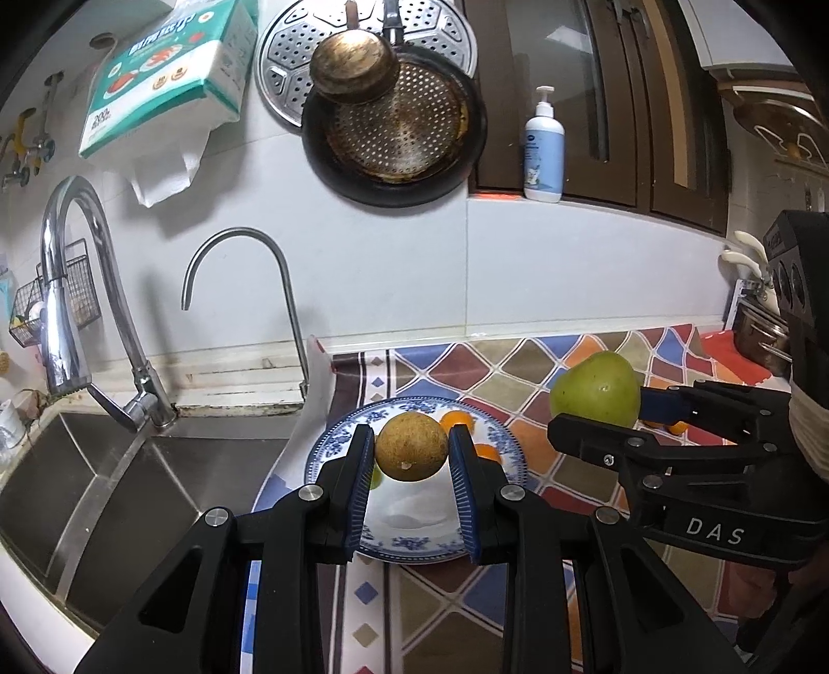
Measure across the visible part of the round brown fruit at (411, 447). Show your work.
Actual span ≈ 2.7 cm
Edge pixels: (411, 411), (411, 481)
Apparent span = 481 - 411 = 70 px
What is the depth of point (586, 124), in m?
0.387
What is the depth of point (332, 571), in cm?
20.4
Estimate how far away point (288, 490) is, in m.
0.271
